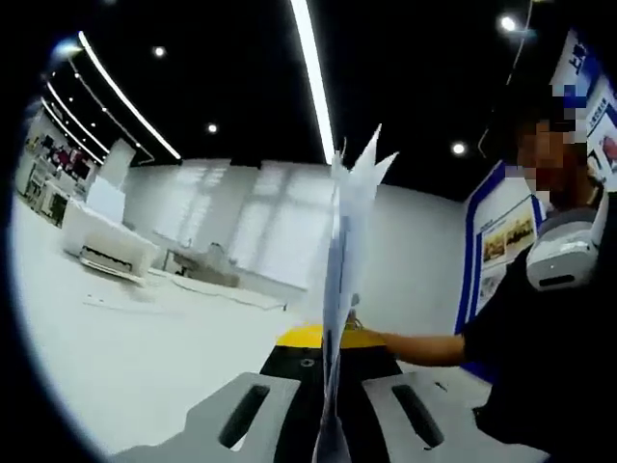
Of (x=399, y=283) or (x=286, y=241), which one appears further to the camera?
(x=286, y=241)

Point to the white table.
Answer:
(124, 338)

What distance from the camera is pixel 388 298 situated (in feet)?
7.313

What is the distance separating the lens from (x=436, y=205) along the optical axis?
2550 millimetres

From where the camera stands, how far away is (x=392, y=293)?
2246mm

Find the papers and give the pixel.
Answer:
(345, 250)

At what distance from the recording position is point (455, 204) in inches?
98.81

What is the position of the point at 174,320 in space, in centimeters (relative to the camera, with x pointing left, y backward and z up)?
(37.4, -36.2, -22.0)

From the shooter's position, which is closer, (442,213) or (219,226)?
(442,213)

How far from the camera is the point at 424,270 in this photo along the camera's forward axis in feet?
7.464

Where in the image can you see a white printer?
(104, 248)

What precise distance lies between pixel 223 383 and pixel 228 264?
7.667 feet

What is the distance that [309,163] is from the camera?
123.33 inches

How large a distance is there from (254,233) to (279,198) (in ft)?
2.094

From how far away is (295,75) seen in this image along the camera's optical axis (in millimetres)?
1832

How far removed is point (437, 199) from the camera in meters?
2.582

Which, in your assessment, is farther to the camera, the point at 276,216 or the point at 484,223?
the point at 276,216

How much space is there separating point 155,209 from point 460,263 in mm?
5563

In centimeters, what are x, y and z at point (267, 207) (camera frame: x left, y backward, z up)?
(85.5, -291.9, 35.1)

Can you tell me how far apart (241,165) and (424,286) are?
3.461 m
